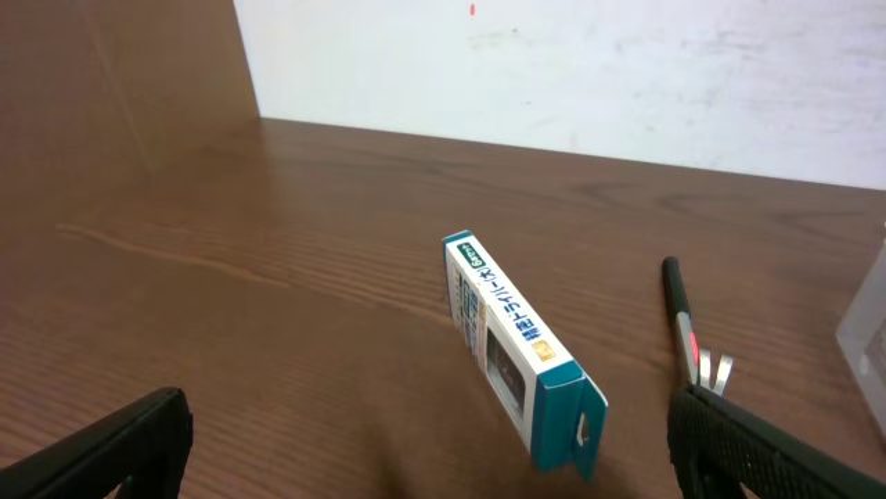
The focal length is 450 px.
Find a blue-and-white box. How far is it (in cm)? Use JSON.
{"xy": [519, 340], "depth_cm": 22.7}
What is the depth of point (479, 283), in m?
0.263
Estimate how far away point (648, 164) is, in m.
0.571
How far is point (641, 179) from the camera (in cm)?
53.9
